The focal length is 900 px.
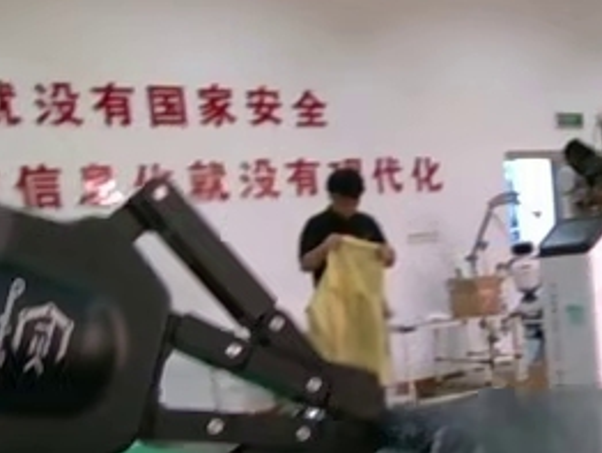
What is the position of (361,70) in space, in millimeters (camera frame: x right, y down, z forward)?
(444, -1075, 6510)

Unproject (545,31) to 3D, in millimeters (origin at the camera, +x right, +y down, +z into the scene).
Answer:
(1894, -1506, 7019)

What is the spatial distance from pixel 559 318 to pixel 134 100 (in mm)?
3147

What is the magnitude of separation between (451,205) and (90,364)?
6449mm

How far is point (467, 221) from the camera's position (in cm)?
660.6

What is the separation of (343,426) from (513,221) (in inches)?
255.60

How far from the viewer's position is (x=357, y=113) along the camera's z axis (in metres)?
6.446

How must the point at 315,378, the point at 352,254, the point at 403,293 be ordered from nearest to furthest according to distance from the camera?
the point at 315,378
the point at 352,254
the point at 403,293

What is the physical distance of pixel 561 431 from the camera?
0.209 m

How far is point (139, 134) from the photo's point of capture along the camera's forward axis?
235.42 inches

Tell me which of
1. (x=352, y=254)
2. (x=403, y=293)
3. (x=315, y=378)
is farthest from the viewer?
(x=403, y=293)

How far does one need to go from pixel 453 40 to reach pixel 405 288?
1873 mm

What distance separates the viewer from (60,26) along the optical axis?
5920 mm

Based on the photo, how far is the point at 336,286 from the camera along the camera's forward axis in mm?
4482

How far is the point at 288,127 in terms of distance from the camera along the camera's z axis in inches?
247.16

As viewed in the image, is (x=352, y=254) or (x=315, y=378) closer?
(x=315, y=378)

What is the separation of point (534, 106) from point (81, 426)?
22.934 ft

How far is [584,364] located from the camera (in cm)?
401.8

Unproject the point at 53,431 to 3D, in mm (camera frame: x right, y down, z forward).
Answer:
(-65, 55, 246)

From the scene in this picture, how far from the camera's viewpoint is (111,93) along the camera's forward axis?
596.7 centimetres

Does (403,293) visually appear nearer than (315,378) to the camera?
No

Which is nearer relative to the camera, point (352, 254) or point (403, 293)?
point (352, 254)
